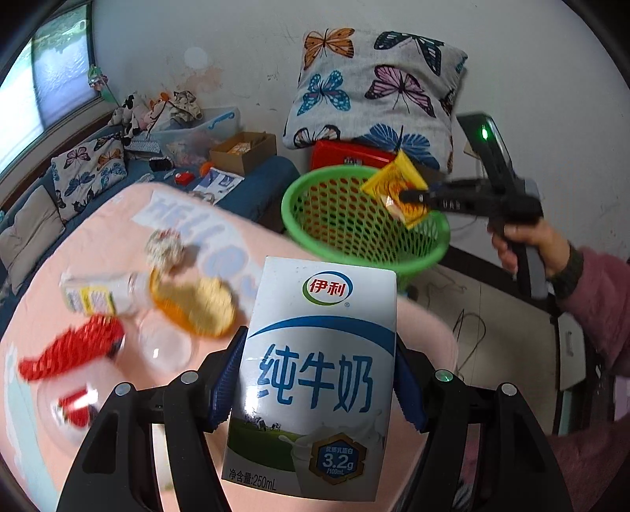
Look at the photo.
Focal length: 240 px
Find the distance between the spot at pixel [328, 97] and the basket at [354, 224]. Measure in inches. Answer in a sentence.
My estimate is 18.4 inches.
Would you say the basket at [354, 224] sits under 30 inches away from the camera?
Yep
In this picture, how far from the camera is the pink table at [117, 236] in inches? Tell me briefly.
Roughly 12.9 inches.
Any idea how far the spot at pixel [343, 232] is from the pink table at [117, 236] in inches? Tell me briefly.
Around 18.7 inches, point to point.
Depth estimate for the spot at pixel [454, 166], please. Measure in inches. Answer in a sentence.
The depth is 30.5 inches.
